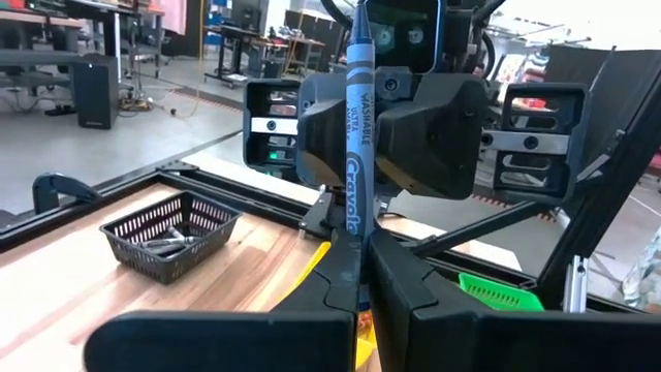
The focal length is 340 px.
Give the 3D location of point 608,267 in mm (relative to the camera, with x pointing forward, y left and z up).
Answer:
(2574, -2150, -609)

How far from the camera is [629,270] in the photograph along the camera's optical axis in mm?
2474

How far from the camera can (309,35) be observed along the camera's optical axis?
518.7cm

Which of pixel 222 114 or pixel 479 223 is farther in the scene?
pixel 222 114

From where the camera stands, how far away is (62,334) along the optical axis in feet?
1.096

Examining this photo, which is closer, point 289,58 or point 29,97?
point 29,97

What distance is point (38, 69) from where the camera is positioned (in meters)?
3.332

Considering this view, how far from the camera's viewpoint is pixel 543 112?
165 millimetres

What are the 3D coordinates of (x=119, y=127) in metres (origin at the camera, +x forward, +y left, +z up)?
(3.229, 2.078, 0.596)

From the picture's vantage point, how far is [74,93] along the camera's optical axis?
9.763 ft

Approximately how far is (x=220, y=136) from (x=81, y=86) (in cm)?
127.6

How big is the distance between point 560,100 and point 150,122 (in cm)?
400.4

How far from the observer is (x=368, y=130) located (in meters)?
0.101

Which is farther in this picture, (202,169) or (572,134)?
(202,169)

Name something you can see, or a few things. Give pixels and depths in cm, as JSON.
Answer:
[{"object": "grey crayon", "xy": [356, 133], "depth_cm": 10.0}]

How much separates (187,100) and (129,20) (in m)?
1.103

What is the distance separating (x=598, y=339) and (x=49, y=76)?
447.8 cm

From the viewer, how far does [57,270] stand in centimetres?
40.5
